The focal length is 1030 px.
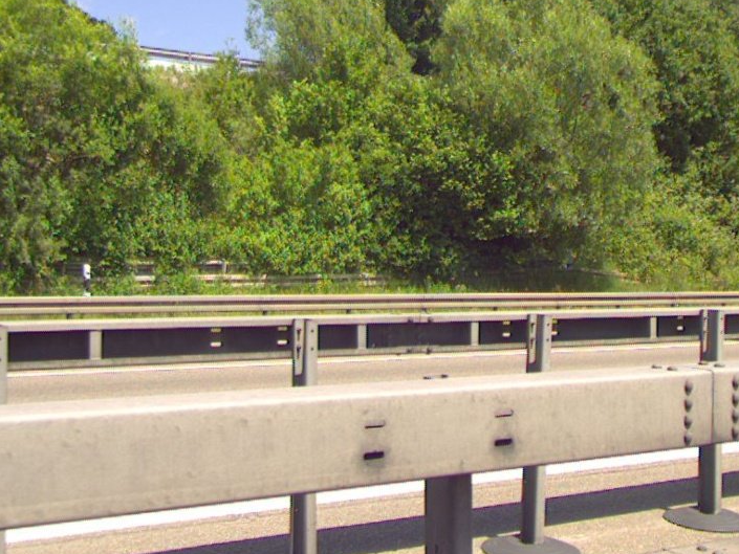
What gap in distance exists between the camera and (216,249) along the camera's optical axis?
24827 millimetres

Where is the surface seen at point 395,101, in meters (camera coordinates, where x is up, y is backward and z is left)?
(4.69, -28.48, -0.70)

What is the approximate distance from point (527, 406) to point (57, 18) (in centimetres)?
1950

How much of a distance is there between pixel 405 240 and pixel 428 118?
3.20 meters

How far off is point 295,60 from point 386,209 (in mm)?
7664

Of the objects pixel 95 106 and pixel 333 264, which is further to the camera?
pixel 333 264

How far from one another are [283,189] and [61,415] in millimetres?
17348

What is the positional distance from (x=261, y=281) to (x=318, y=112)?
624cm

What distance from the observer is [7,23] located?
71.0ft

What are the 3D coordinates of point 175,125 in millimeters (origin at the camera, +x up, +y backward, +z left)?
(3457, -24031, 4584)

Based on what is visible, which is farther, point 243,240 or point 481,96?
point 481,96

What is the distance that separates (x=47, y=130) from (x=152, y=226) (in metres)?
3.20

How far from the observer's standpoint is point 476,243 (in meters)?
29.8

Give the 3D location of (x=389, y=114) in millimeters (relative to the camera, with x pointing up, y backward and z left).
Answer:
(4307, -28309, -507)

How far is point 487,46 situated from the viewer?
28205mm

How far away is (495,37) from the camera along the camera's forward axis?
2993 cm

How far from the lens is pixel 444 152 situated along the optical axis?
27025 millimetres

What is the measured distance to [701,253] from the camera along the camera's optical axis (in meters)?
35.3

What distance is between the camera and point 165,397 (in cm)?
1012

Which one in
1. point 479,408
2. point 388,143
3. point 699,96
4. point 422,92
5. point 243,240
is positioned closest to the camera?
point 479,408

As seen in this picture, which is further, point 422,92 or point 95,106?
point 422,92

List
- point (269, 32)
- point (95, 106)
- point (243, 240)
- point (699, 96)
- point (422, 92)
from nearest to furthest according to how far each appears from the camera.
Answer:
point (95, 106) → point (243, 240) → point (422, 92) → point (269, 32) → point (699, 96)

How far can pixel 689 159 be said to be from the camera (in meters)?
38.1
